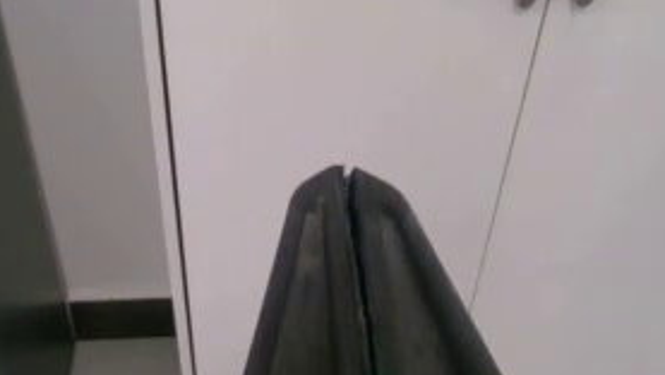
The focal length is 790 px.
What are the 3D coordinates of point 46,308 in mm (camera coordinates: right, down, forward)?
(-331, 139, 883)

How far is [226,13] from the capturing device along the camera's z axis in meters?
0.473

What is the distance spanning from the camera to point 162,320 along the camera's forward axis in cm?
103.8

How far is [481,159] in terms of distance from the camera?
1.914 ft

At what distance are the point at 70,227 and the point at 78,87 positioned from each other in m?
0.202

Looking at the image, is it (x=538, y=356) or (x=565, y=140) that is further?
(x=538, y=356)

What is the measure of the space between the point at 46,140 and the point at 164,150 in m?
0.389

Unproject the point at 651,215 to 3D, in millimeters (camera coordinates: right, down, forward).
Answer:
(250, 23, 646)

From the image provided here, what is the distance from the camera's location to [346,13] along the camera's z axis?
0.487m

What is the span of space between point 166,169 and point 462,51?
210 mm

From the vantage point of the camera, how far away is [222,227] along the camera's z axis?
583mm

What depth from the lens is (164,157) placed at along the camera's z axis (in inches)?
20.81

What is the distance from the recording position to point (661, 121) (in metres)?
0.582

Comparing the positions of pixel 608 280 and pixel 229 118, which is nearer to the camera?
pixel 229 118

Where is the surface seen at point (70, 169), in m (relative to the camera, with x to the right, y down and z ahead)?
(-0.301, -0.020, 0.887)

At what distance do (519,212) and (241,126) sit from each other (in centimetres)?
23.5

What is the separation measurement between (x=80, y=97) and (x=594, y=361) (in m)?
0.583

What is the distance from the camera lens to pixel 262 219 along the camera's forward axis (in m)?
0.585

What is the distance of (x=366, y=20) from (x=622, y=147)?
0.750 ft

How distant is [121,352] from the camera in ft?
3.322

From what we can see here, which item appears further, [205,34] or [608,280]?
[608,280]
